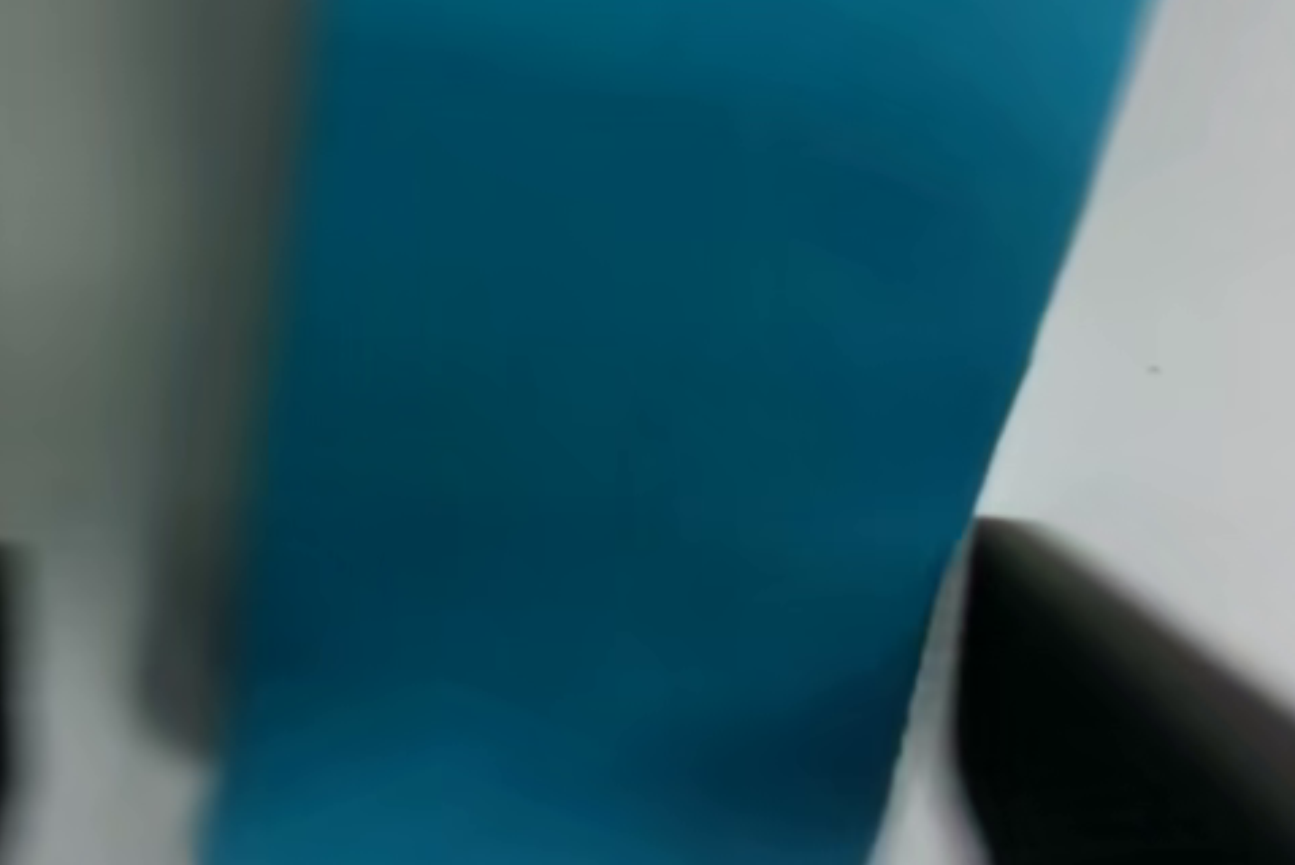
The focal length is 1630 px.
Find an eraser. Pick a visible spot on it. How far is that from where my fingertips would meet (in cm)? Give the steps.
Where the fingertips would meet: pixel (499, 708), depth ≈ 12.0 cm
Eraser: pixel (711, 280), depth ≈ 11.6 cm
Ahead = object depth - fingertip depth = 11.6 - 12.0 = -0.4 cm
Right of the fingertips ≈ 1.5 cm
Down from the fingertips ≈ -3.1 cm
Total distance = √(ahead² + right² + down²) = √((-0.4)² + 1.5² + (-3.1)²) = 3.5 cm
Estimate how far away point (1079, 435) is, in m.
0.140
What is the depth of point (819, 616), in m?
0.122
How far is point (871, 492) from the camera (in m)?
0.120
